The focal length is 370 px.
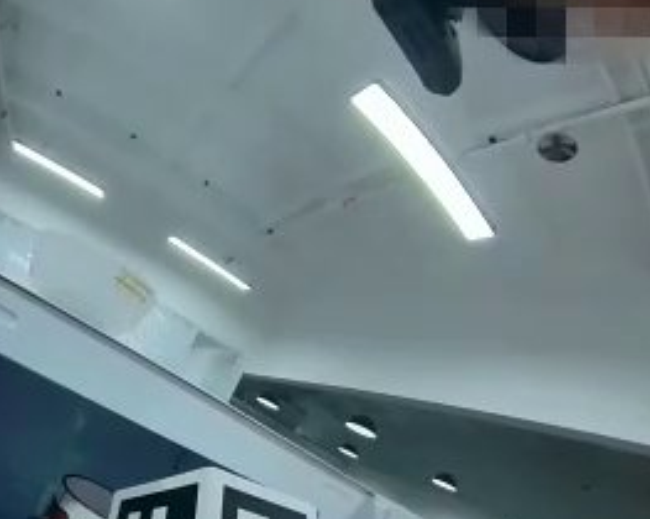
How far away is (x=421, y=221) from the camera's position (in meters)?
4.11

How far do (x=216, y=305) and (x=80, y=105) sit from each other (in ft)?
10.87

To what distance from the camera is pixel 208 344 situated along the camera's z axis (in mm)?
5338

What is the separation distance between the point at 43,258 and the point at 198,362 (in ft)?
17.81

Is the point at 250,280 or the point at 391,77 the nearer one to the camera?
the point at 391,77

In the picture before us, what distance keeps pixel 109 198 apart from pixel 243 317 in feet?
8.83

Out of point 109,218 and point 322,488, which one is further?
point 109,218

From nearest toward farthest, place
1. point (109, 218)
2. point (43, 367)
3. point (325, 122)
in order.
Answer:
point (43, 367), point (325, 122), point (109, 218)

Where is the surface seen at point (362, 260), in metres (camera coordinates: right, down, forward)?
(0.449, 0.013, 4.988)

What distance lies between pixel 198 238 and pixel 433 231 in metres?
3.10

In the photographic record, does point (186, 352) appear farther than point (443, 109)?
Yes

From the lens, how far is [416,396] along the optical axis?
3.47 m

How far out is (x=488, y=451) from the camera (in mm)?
5837

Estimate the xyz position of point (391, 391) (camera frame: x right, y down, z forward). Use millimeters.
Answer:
(688, 1204, 3649)

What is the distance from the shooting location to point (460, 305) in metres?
3.83

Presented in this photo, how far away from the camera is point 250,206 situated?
4.95 metres

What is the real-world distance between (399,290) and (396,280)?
5.98 inches

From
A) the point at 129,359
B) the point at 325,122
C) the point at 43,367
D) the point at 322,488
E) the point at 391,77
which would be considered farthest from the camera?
the point at 325,122

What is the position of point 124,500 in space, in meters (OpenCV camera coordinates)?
(-0.088, 0.114, 0.135)

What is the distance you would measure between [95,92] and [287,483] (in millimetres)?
4826

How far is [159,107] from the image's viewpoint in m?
3.88

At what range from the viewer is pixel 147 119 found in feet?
13.37

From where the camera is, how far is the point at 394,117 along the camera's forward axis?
2.12m
